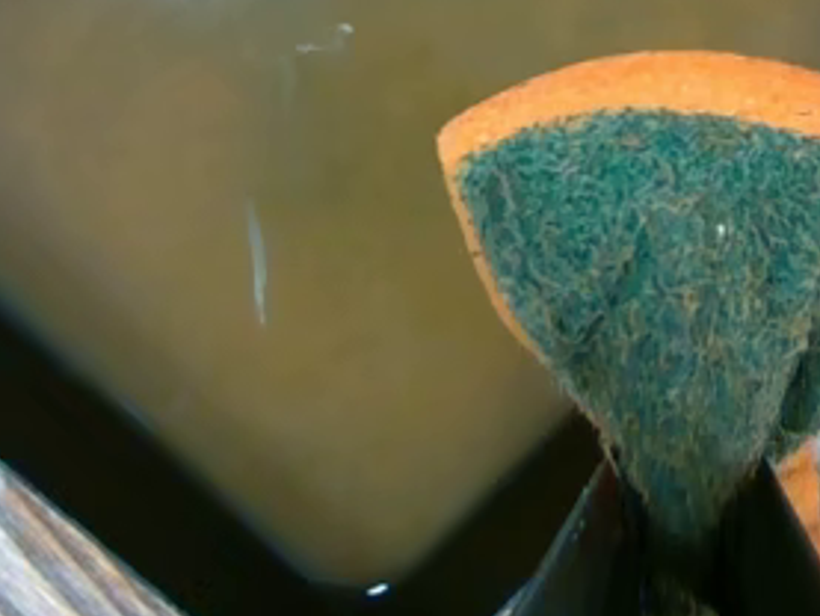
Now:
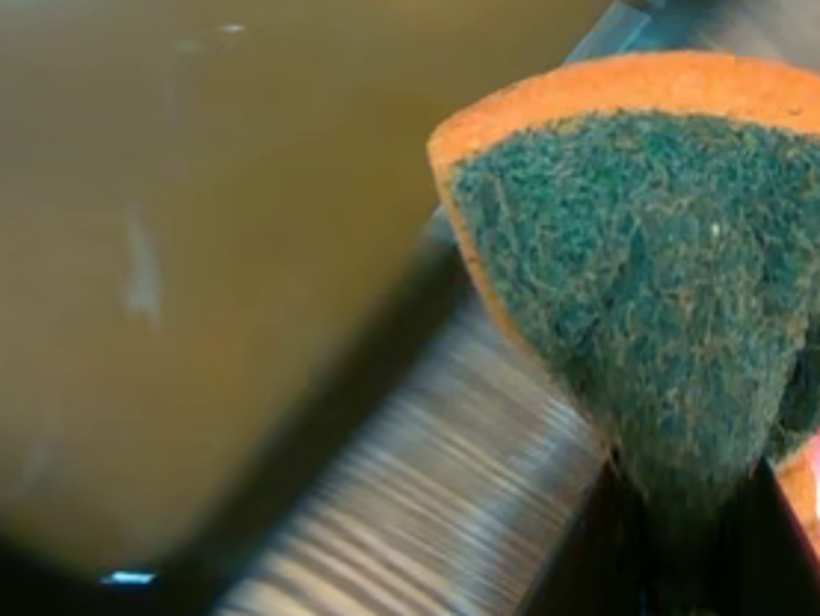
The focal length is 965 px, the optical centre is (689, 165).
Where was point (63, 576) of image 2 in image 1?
[316, 580]
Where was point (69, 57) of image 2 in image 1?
[394, 113]
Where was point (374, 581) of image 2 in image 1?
out of view
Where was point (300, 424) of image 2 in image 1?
[534, 471]
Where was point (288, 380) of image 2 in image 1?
[530, 428]
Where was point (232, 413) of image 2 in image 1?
[478, 451]
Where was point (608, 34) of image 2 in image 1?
out of view
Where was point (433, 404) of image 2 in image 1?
hidden
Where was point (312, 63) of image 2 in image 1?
hidden
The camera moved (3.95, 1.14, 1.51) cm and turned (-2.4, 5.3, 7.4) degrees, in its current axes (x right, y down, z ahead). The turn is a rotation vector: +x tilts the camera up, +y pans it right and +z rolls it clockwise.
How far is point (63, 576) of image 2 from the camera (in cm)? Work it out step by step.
Same point in image 1: (316, 580)
Lens distortion: too large to triangulate
Depth by eye: about 20.6 cm
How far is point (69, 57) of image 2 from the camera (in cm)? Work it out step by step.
Same point in image 1: (394, 113)
Lens distortion: small
Without the rotation = (394, 113) rotated by (2.4, -5.3, -7.4) degrees = (286, 116)
Disparity in x = 286 - 69 = 217 px
Pixels from centre = 286 - 689 = -403 px
Depth = (focal length * move right - pixels from centre * move ahead) / disparity = (965 * 3.95 - (-403) * 1.51) / 217 = (3811.75 - (-608.53)) / 217 = 4420.28 / 217 = 20.4 cm
